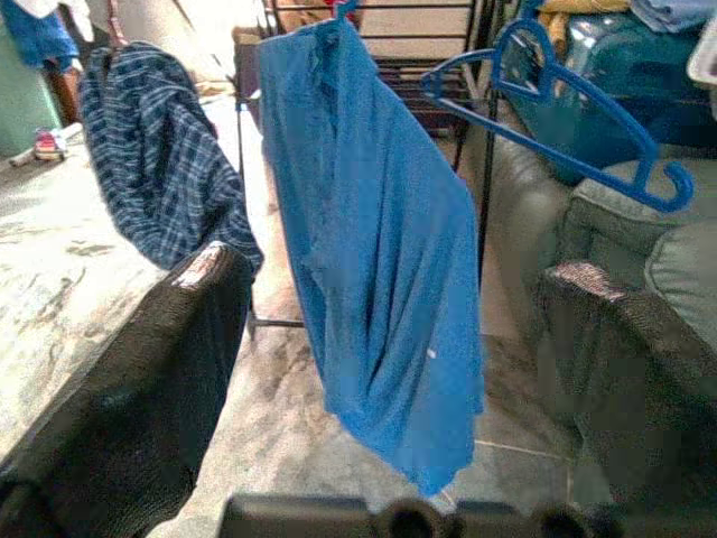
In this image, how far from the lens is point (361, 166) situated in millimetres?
442

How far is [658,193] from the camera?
55.6 centimetres

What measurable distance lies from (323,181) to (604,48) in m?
0.521

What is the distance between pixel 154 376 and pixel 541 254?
856 millimetres

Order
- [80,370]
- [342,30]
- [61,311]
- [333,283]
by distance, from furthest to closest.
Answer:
[61,311], [333,283], [342,30], [80,370]

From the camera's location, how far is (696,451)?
0.062 metres

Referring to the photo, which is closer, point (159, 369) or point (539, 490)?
point (159, 369)

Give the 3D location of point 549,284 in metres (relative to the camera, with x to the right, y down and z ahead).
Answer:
(0.041, 0.004, 0.099)

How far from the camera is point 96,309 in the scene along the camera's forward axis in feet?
4.084

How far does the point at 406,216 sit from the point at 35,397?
102.6 centimetres

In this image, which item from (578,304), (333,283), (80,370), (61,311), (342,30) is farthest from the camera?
(61,311)

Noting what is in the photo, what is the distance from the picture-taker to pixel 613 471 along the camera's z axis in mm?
79

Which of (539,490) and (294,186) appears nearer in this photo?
(294,186)

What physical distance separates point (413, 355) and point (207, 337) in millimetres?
431

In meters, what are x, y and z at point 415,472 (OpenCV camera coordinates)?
(0.066, 0.249, 0.545)

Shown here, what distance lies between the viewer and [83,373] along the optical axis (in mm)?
61

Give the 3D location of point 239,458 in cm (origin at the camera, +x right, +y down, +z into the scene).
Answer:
(-23.6, 37.9, 88.7)

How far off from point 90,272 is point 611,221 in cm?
139.4

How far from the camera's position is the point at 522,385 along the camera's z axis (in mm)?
989

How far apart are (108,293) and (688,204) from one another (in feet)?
4.442

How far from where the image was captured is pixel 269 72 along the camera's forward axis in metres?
0.493

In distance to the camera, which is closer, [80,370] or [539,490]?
[80,370]

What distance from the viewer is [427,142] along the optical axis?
394mm
